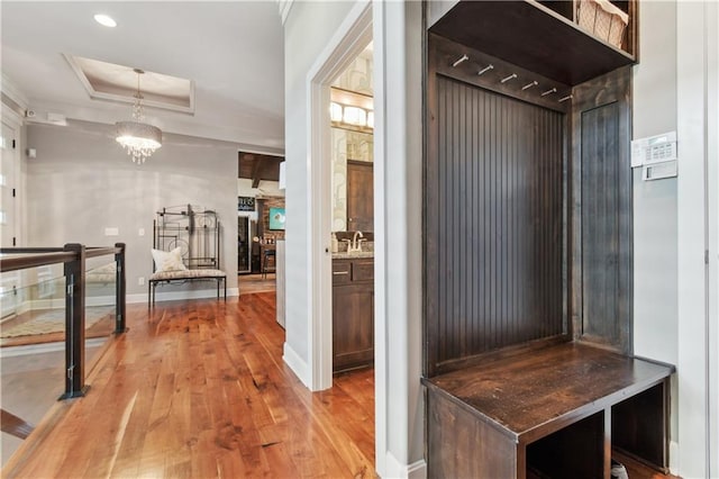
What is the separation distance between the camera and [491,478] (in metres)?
1.05

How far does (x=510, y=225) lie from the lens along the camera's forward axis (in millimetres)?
1622

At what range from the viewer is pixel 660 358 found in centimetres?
148

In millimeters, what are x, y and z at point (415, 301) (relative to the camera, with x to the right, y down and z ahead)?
(227, 255, 1322)

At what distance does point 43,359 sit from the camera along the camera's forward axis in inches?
87.7

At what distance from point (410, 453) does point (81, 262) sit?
2.45 metres

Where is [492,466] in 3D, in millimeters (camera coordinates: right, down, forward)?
(431, 734, 1048)

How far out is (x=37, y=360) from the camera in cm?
220

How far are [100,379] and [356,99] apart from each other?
311 cm

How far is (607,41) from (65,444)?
321 centimetres

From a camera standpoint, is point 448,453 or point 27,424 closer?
point 448,453

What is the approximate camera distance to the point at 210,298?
18.2ft

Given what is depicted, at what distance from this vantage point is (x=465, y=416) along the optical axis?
114 cm

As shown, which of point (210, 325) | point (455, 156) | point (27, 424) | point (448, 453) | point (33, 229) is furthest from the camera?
point (33, 229)

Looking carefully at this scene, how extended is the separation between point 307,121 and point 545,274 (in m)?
1.78

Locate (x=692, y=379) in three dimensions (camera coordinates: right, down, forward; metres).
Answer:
(1.42, 0.60, 1.38)

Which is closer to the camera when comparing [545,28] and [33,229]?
[545,28]

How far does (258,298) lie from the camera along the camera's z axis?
18.4 feet

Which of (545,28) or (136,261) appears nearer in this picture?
(545,28)

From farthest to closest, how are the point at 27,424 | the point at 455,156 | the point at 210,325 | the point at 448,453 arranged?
the point at 210,325 > the point at 27,424 > the point at 455,156 > the point at 448,453

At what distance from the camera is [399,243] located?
1.31m

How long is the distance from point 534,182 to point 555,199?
7.6 inches

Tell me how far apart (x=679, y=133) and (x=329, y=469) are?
2.11m
